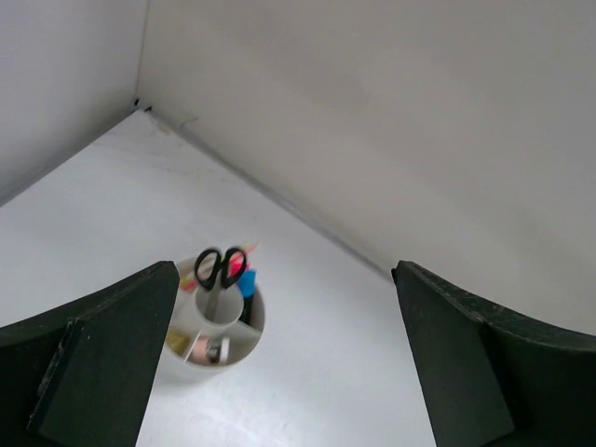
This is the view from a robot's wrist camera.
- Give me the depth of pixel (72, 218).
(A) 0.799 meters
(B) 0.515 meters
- B
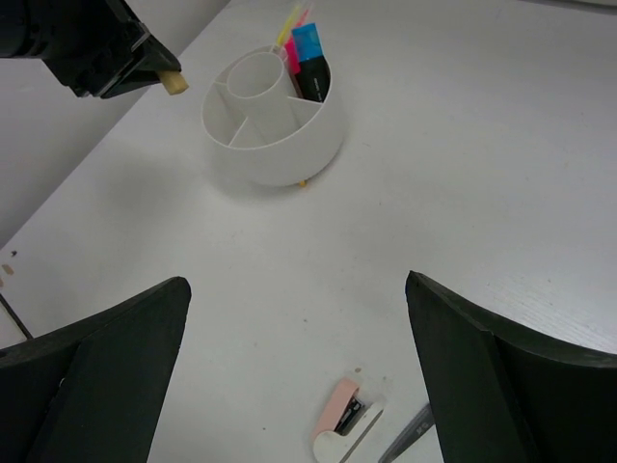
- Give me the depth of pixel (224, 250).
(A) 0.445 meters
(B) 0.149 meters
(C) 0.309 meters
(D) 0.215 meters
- A
